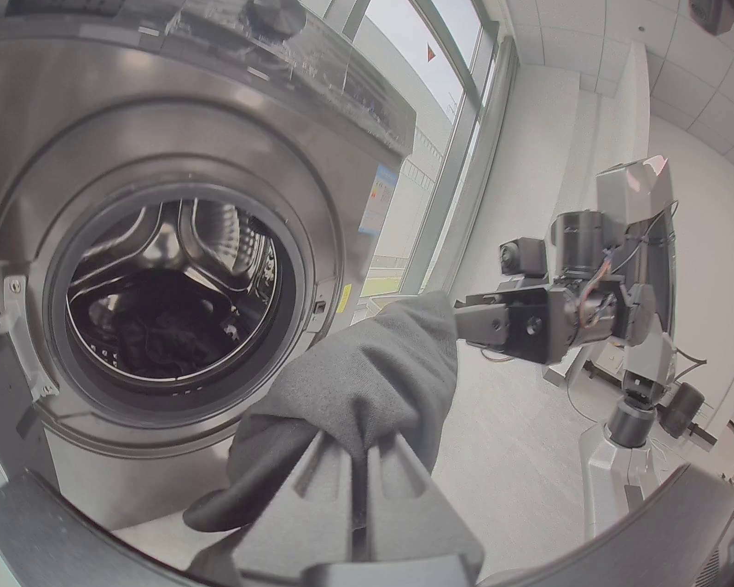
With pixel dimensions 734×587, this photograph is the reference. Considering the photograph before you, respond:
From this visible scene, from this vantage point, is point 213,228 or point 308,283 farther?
point 213,228

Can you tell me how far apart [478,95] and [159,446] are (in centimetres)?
278.5

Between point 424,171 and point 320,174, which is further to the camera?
point 424,171

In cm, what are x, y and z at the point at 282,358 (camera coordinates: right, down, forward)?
(-13.5, 10.6, 36.4)

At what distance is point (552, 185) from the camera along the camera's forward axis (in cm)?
179.8

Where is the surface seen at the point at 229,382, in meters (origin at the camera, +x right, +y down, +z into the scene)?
(-0.215, 0.143, 0.332)

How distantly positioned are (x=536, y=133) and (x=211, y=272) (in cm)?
277.6

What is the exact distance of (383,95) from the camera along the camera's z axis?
0.271 meters

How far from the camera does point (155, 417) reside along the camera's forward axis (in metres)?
0.222

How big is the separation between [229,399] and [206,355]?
0.299ft

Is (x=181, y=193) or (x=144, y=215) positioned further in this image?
(x=144, y=215)

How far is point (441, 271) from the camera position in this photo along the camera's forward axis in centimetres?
218.9

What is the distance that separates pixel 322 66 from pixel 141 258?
0.449 metres

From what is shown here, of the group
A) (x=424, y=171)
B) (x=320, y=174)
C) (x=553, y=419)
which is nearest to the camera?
(x=320, y=174)

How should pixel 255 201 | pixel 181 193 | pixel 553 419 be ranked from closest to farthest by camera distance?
pixel 181 193 < pixel 255 201 < pixel 553 419

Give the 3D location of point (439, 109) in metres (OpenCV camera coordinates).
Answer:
(0.557, -1.351, 1.448)

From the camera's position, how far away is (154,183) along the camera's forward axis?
0.461 ft

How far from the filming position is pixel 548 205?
186.0cm

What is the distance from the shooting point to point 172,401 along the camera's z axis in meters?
0.262

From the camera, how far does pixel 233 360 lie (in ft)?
1.184

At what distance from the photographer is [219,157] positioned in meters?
0.175

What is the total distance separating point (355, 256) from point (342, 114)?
21.5 cm

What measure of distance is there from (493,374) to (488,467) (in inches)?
30.05
